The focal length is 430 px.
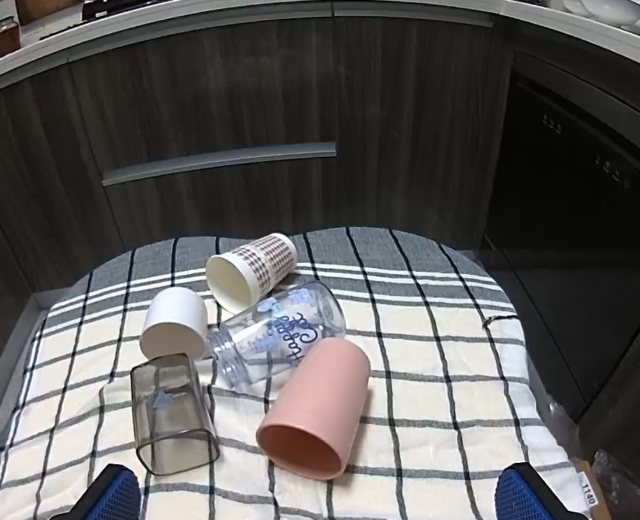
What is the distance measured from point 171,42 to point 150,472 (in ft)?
2.789

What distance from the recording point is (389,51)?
87.3 cm

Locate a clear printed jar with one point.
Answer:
(280, 340)

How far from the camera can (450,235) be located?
1.166 m

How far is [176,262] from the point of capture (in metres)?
0.568

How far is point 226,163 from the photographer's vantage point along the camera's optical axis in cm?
100.4

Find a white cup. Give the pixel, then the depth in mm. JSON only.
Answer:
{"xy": [175, 325], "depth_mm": 385}

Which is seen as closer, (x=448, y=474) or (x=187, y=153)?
(x=448, y=474)

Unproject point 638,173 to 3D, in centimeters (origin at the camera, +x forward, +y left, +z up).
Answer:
(50.3, -46.8, 15.5)

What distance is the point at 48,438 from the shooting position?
343mm

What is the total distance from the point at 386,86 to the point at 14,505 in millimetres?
1001

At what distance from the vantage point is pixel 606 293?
1.990ft

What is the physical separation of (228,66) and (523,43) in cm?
64.3

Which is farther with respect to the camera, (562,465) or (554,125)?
(554,125)

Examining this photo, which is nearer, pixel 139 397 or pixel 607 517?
pixel 139 397

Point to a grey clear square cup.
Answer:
(171,413)

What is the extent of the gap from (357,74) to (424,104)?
173mm

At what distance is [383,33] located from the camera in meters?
0.847

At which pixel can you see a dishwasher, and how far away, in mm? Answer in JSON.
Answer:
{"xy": [590, 172], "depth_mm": 632}

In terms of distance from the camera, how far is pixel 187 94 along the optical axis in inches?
35.21

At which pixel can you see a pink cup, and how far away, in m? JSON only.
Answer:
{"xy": [318, 410], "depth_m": 0.297}

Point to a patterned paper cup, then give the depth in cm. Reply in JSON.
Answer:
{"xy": [252, 277], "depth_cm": 44.7}

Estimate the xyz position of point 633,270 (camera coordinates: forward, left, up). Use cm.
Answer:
(53.3, -48.1, 1.0)
